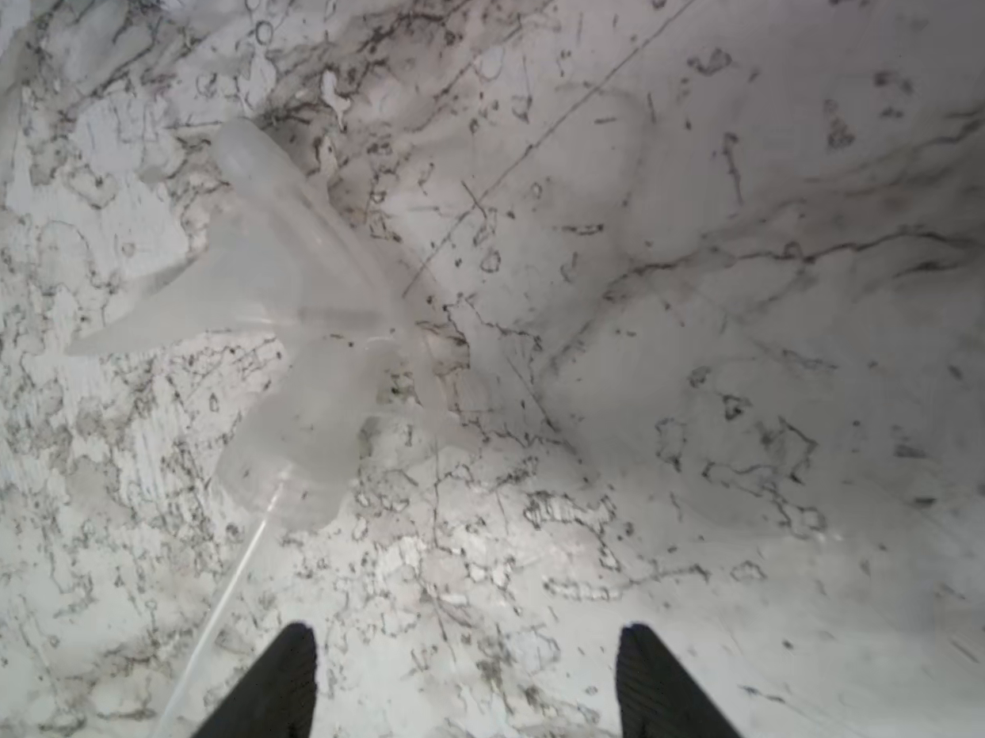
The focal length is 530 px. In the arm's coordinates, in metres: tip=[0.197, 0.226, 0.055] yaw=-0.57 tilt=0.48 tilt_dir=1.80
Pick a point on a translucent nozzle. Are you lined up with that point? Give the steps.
Translucent nozzle: at (295, 323)
Spot straight below the gripper: (533, 550)
Offset right in the image ≈ -0.068 m
Offset up in the image ≈ 0.053 m
Image right, in the arm's axes = (cos(yaw), sin(yaw)) = (cos(-0.57), sin(-0.57)) = (0.842, -0.540)
Image up, in the arm's axes = (-sin(yaw), cos(yaw)) = (0.540, 0.842)
Move = offset right × image right + offset up × image up = -0.068 × (0.842, -0.540) + 0.053 × (0.540, 0.842) = (-0.029, 0.081) m
Target = tip + move = (0.197, 0.226) + (-0.029, 0.081) = (0.168, 0.307) m
Distance to move = √((-0.029)² + 0.081²) = 0.086 m
Lined up (within 0.02 m)? 0.086 ≥ 0.02, so no
